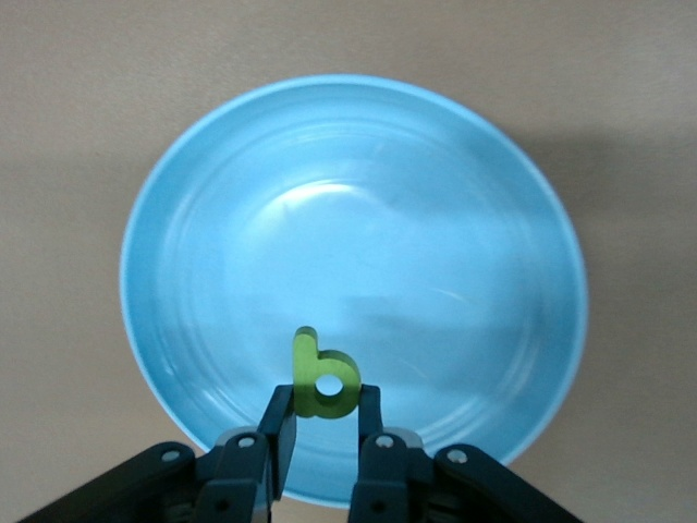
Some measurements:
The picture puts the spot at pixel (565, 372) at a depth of 174mm.
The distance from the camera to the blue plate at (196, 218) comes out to 192mm.
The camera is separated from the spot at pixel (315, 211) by 189mm.
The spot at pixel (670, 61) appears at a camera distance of 159mm.
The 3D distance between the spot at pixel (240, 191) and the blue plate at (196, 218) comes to 24mm.
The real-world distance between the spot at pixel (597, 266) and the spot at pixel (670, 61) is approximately 83mm.
